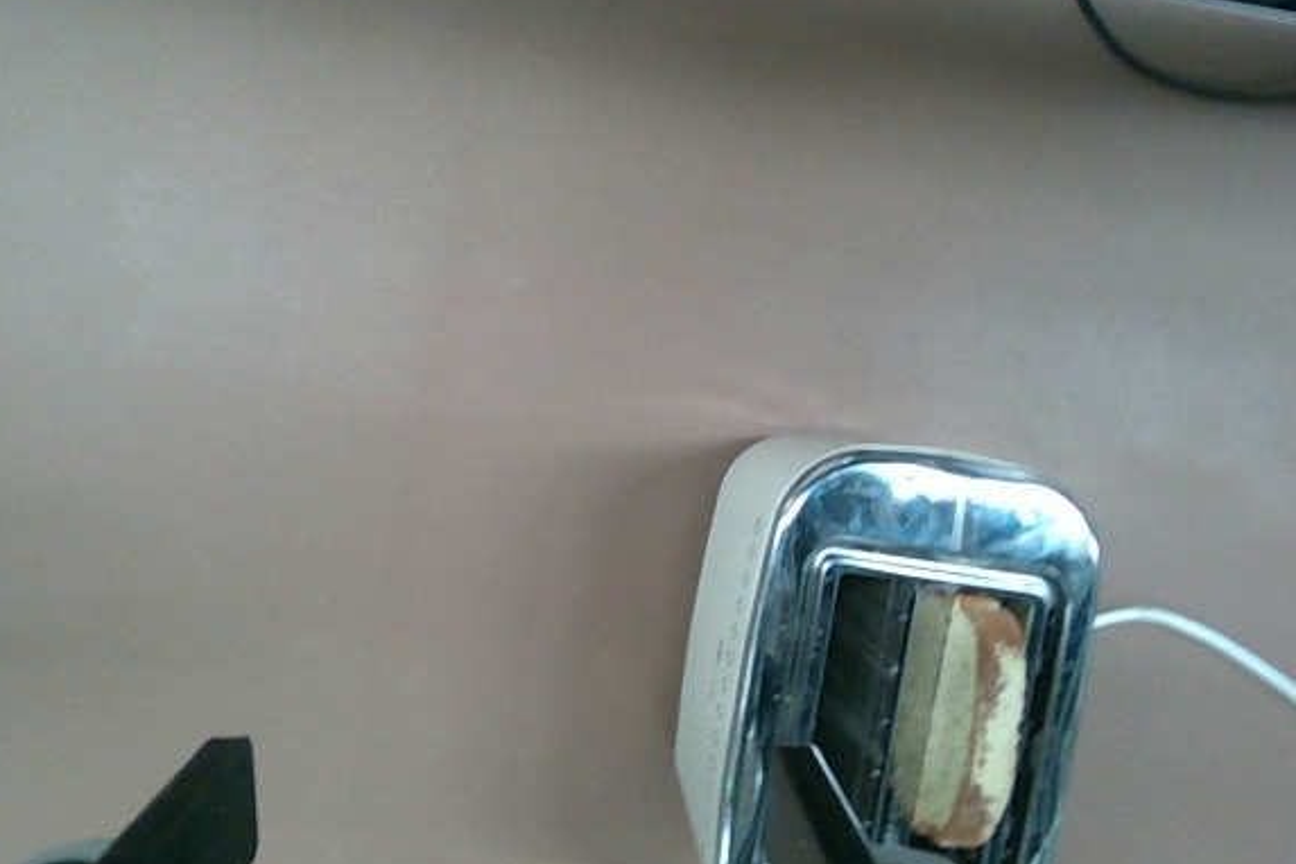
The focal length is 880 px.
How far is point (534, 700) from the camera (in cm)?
57.3
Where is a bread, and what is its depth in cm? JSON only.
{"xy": [962, 688], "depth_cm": 38.0}
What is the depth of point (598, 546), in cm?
56.9
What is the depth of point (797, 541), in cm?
38.9
